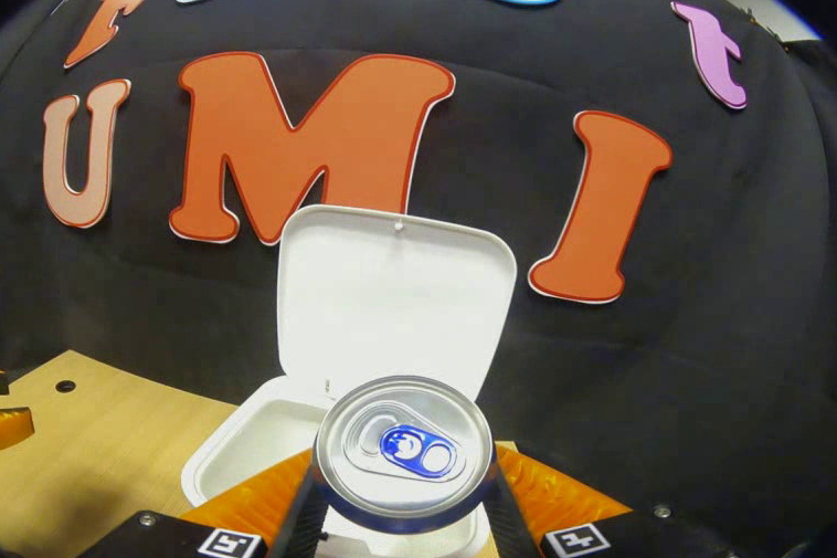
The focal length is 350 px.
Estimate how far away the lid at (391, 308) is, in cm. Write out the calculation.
Physical size: about 18.8 cm
Opposite edges: (277, 294), (504, 322)
Size in pixels = sqrt((504 - 277)^2 + (322 - 294)^2) = 229 px
Distance from the camera = focal length * physical size / size in pixels = 350 * 18.8 / 229 = 28.7 cm
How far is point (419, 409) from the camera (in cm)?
12.4
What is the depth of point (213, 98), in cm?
32.6
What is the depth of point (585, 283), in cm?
42.9
